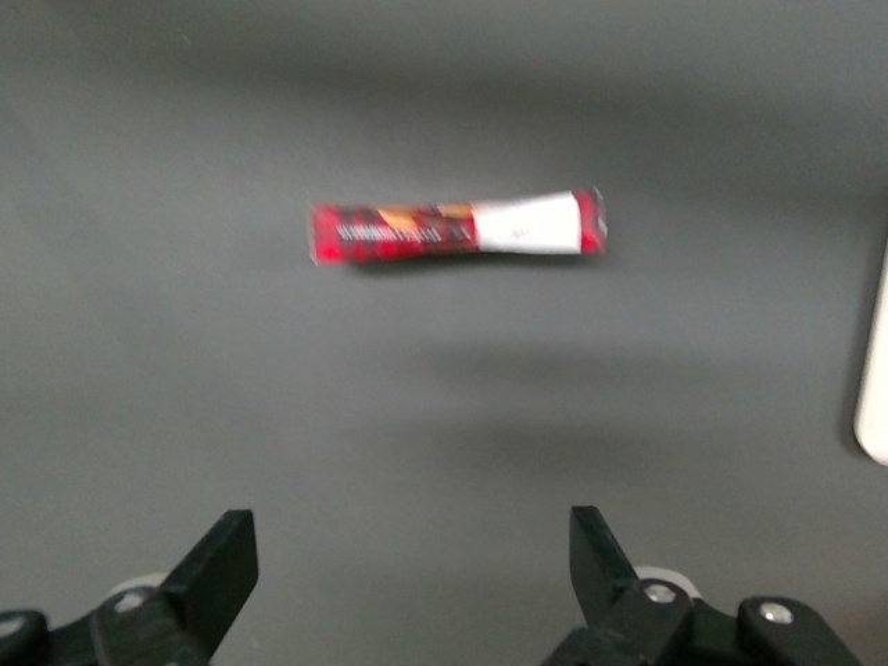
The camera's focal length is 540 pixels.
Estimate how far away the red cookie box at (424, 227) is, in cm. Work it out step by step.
Physical span ≈ 21.7 cm
Edge pixels: (309, 233), (604, 220)
Span in the image = √((604 − 309)² + (233 − 220)²) = 295 px
Distance from the camera = focal length × physical span / span in the image = 540 × 21.7 / 295 = 39.7 cm
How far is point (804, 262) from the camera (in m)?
0.49
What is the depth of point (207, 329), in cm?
50.8
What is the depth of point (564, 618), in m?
0.54
